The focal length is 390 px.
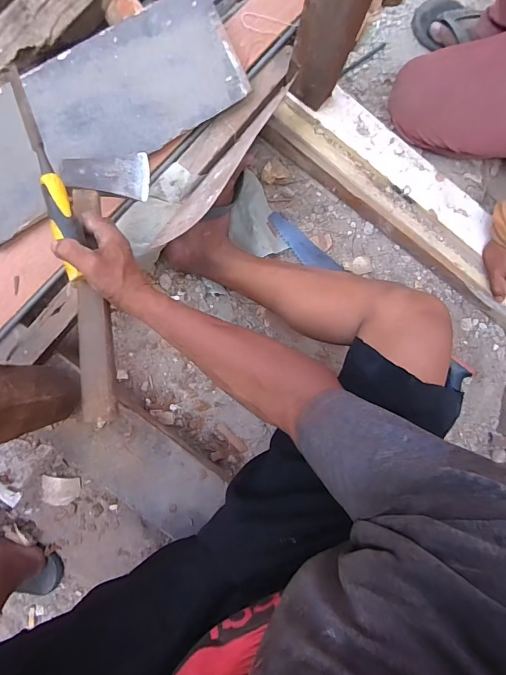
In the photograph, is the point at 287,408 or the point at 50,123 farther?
the point at 50,123

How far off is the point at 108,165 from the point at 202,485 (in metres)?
0.46

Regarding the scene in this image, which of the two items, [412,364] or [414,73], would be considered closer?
[412,364]

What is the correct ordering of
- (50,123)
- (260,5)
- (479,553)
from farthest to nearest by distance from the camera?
1. (260,5)
2. (50,123)
3. (479,553)

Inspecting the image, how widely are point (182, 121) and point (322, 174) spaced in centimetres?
25.8

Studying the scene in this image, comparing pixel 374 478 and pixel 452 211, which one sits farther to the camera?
pixel 452 211

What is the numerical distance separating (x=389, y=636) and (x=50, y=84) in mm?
686

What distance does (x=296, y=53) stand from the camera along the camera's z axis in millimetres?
593

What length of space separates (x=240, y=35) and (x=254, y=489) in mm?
673

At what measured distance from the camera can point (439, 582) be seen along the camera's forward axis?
0.20 meters

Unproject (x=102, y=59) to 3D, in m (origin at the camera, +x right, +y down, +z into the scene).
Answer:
(-0.206, -0.381, 0.541)

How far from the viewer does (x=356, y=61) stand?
756 mm

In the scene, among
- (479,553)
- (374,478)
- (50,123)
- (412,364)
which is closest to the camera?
(479,553)

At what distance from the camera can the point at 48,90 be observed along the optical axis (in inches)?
20.88

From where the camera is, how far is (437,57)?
62.1 cm

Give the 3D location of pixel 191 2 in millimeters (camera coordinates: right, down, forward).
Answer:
(-87, -470, 554)

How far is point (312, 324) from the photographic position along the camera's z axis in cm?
58.9

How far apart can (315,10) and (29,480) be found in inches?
31.80

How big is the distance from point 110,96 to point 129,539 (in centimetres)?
67.9

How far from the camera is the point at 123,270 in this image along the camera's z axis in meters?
0.45

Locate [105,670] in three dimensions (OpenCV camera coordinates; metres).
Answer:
(-0.138, 0.311, 0.368)

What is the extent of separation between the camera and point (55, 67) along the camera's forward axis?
0.53m

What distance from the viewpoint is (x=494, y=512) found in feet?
0.71
